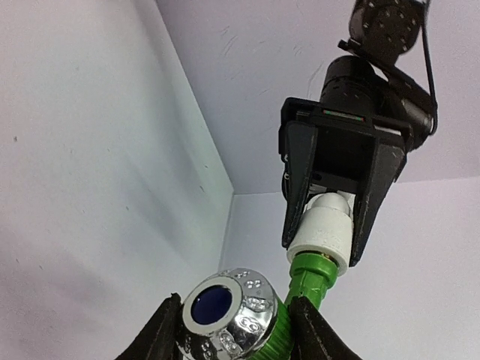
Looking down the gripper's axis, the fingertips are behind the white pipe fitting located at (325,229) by 5 cm.
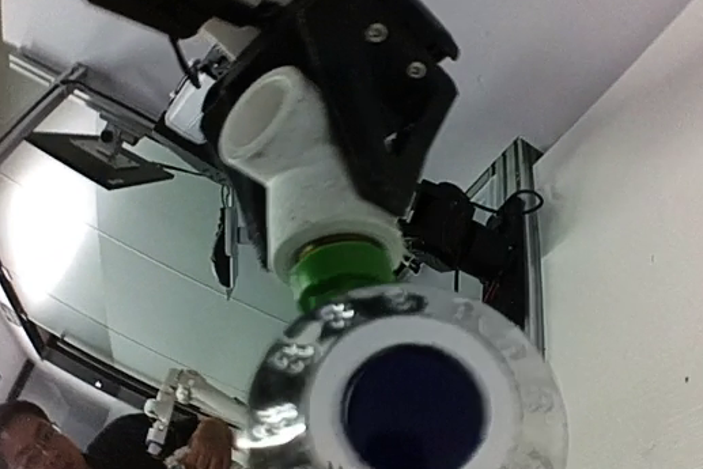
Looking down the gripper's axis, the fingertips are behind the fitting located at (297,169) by 6 cm.
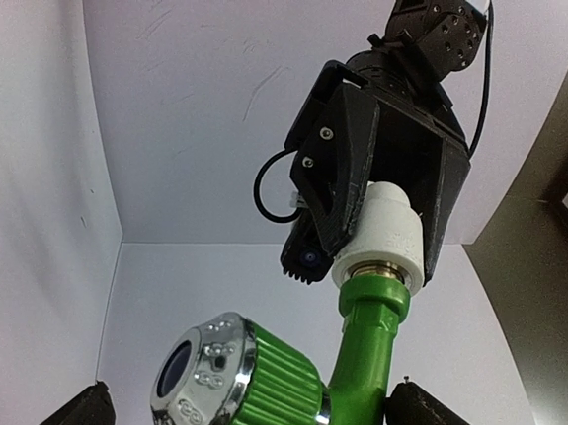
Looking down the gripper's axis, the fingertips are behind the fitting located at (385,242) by 4 cm.
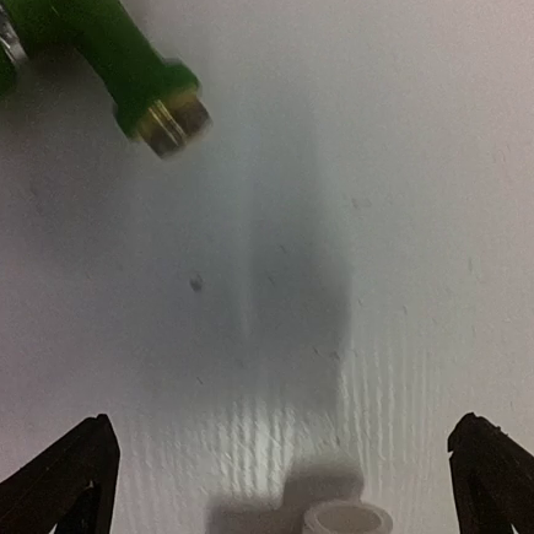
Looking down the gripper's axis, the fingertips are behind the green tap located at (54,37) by 6 cm.
